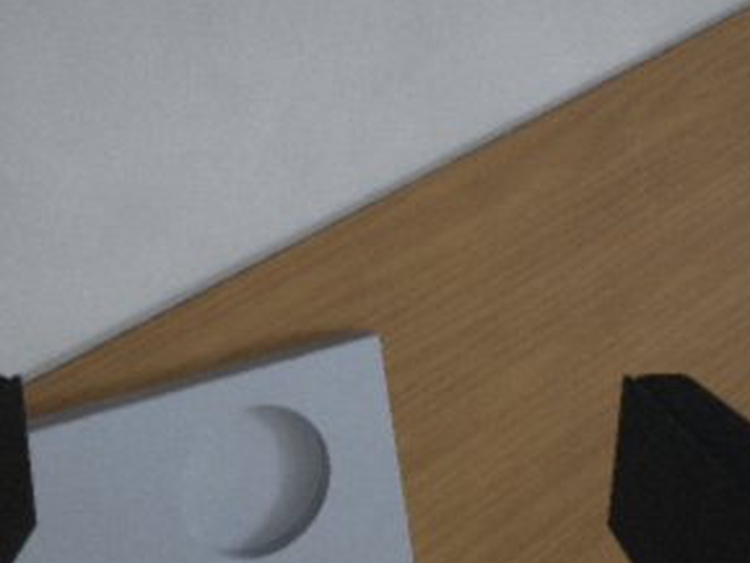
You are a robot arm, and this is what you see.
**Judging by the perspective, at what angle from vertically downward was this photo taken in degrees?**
About 28 degrees

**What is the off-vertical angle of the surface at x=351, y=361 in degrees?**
About 90 degrees

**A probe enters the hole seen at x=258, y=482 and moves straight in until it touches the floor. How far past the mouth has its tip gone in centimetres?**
About 0.6 centimetres

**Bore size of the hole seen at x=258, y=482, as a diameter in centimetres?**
About 4.0 centimetres

